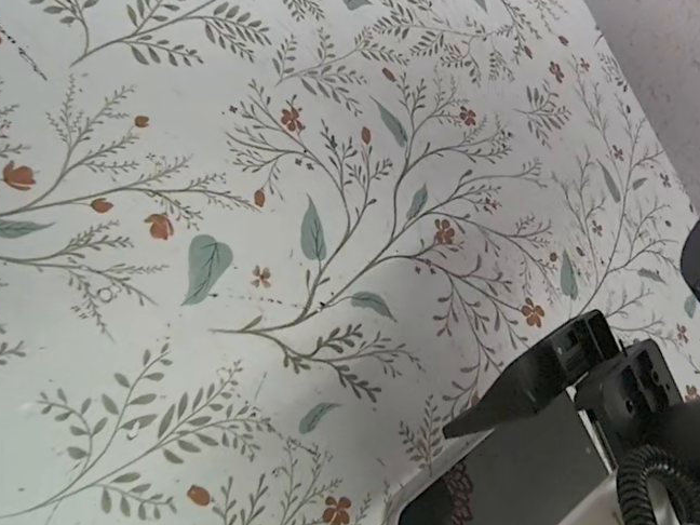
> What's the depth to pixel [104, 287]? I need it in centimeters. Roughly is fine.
Roughly 29 centimeters
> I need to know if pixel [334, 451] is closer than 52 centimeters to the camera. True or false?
True
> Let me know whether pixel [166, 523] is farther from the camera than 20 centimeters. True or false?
True
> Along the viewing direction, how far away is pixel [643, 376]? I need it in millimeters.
Roughly 251 millimeters
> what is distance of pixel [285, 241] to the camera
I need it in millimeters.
Roughly 341 millimeters
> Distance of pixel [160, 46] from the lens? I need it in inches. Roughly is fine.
Roughly 13 inches
